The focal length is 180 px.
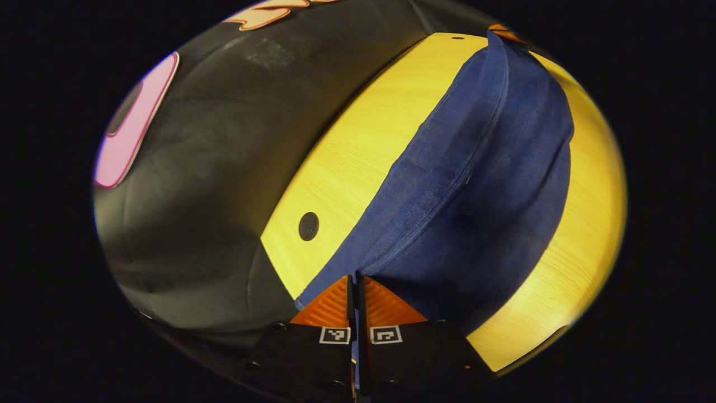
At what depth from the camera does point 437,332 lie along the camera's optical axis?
0.05 meters

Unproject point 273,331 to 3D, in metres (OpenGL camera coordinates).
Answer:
(-0.037, -0.063, -0.053)

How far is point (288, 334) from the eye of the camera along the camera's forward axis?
5.3cm

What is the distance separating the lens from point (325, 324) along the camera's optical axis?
6.9 cm

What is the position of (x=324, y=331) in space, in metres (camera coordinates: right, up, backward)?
(-0.014, -0.062, -0.058)

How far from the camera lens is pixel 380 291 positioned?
104mm

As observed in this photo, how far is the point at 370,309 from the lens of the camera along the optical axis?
0.08m

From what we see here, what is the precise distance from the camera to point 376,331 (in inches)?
2.33

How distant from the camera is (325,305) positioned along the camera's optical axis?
0.09m

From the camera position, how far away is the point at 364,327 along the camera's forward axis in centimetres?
6.5

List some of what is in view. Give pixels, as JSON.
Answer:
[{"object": "counter", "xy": [358, 157]}]
